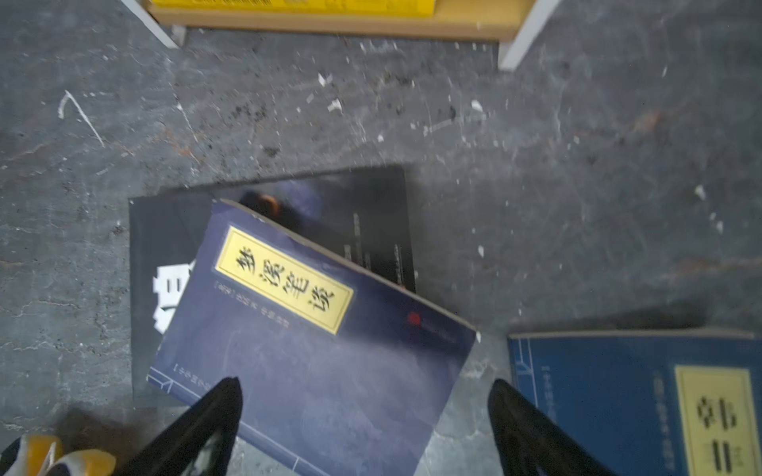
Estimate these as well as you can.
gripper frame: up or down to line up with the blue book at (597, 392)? Down.
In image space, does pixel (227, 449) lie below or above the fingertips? Below.
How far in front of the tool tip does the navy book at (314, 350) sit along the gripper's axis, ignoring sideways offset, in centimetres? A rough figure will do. 6 cm.
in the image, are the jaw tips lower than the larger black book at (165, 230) Yes.
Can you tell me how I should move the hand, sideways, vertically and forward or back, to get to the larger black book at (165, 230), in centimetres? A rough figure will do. 15 cm to the left, 0 cm up and 12 cm forward.
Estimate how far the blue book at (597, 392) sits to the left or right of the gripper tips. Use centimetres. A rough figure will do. 15 cm to the right.
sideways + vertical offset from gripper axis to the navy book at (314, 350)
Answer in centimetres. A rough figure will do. 3 cm to the left and 5 cm down.
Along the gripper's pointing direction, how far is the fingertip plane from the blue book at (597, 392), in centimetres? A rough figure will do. 5 cm.
